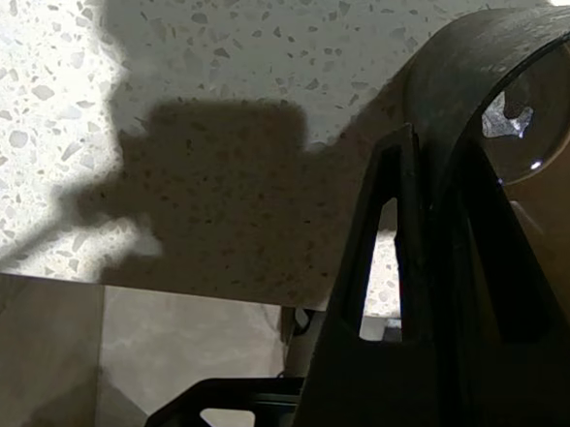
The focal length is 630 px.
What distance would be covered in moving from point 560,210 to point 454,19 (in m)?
0.068

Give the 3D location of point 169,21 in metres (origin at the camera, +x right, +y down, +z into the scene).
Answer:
(-0.035, -0.059, 0.195)

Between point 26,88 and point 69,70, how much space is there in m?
0.015

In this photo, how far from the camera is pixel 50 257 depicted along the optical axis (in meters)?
0.229

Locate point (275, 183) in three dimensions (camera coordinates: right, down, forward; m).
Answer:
(-0.002, -0.010, 0.215)

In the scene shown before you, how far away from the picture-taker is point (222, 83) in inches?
7.96

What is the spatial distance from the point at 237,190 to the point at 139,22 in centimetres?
6.1

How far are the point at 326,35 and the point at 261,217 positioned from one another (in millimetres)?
66

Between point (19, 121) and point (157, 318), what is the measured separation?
1.055 metres

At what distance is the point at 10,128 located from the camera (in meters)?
0.211

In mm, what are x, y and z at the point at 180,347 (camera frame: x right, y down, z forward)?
(-192, 255, 1255)

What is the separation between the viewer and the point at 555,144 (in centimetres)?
19.8

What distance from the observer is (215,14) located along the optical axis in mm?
194

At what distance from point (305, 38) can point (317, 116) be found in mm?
26

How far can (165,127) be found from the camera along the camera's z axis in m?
0.209

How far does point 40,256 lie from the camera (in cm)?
22.9

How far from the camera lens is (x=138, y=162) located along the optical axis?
0.214 meters

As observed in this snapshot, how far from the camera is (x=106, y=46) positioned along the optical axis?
0.653 feet
